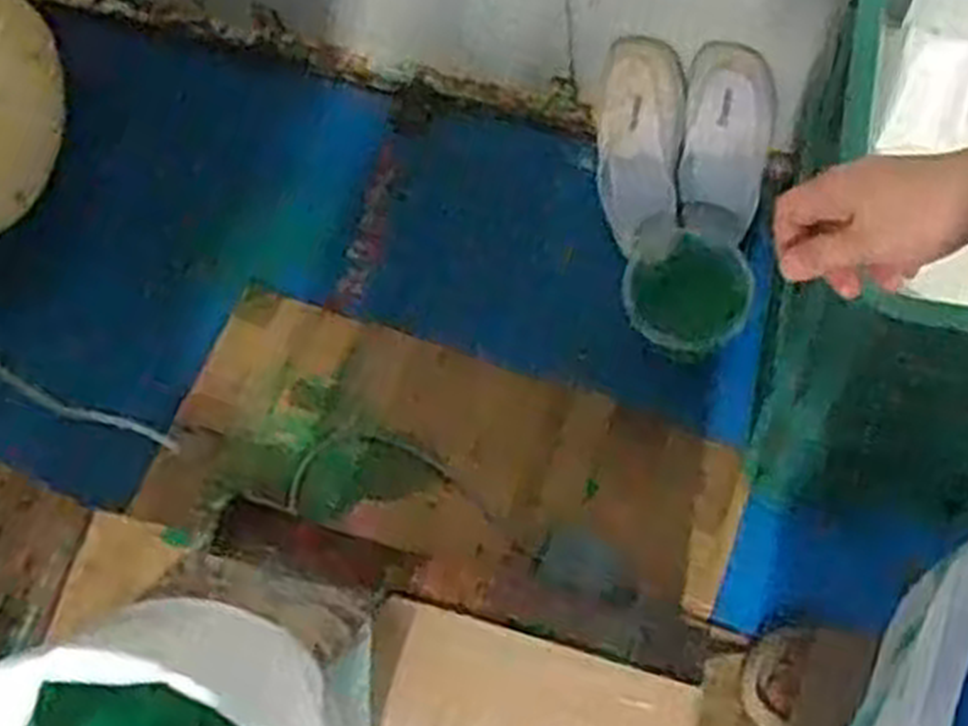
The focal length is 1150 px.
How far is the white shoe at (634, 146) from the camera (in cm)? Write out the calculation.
Edges: (644, 37), (629, 257)
Real size across the view ~ 25.0 cm
Apparent size = sqrt((644 - 629)**2 + (257 - 37)**2) = 221 px
Depth = focal length * real size / apparent size = 1150 * 25.0 / 221 = 130.1 cm
